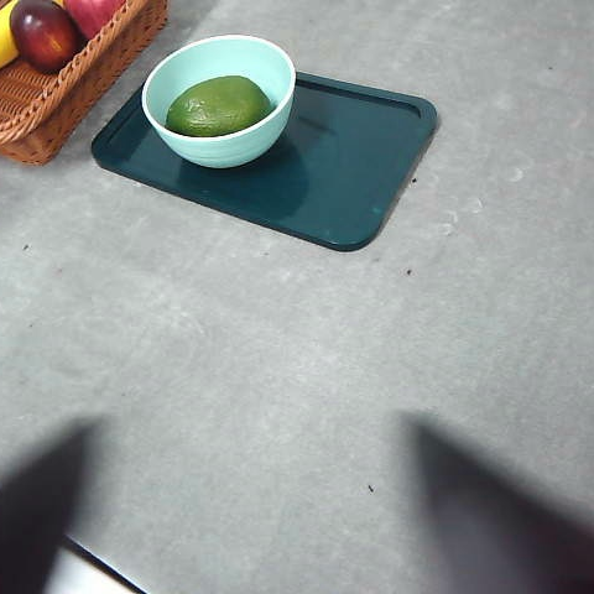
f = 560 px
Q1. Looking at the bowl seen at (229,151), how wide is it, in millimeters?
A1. roughly 116 mm

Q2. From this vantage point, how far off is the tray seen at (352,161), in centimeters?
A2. Looks like 44.3 cm.

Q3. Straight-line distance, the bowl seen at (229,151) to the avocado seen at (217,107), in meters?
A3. About 0.041 m.

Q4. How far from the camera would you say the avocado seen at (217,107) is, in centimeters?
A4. 42.9 cm from the camera.

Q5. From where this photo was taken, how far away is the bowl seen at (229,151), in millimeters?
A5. 416 mm, roughly.

